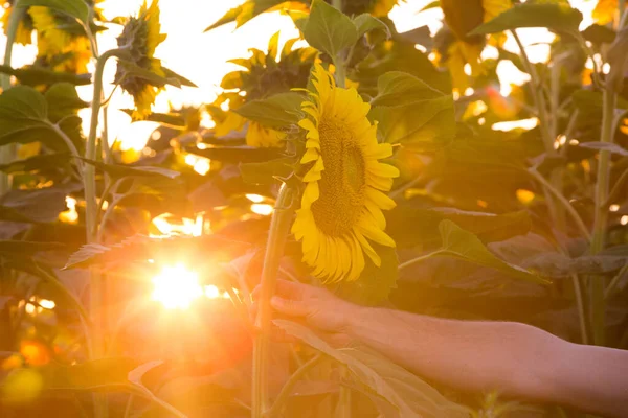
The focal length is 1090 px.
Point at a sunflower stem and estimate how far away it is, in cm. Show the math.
Pixel: (602, 218)
Edges: (596, 344), (606, 89)
Apparent size = sqrt((606 - 596)^2 + (344 - 89)^2) = 255 px
Real size ≈ 44.0 cm
Distance = focal length * real size / apparent size = 1090 * 44.0 / 255 = 188.1 cm
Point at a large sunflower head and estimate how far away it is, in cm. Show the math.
Pixel: (342, 183)
Edges: (328, 72), (346, 279)
Apparent size = sqrt((346 - 328)^2 + (279 - 72)^2) = 208 px
Real size ≈ 22.3 cm
Distance = focal length * real size / apparent size = 1090 * 22.3 / 208 = 116.9 cm
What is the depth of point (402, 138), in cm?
127.6
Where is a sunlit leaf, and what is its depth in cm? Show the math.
Pixel: (154, 251)
Edges: (70, 257), (248, 245)
Apparent size = sqrt((248 - 70)^2 + (257 - 245)^2) = 178 px
Real size ≈ 18.4 cm
Distance = focal length * real size / apparent size = 1090 * 18.4 / 178 = 112.7 cm
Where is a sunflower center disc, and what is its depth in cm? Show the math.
Pixel: (339, 180)
Edges: (338, 235), (340, 121)
Apparent size = sqrt((340 - 338)^2 + (235 - 121)^2) = 114 px
Real size ≈ 12.2 cm
Distance = focal length * real size / apparent size = 1090 * 12.2 / 114 = 116.6 cm
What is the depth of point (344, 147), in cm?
116.9
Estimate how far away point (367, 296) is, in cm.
125.6
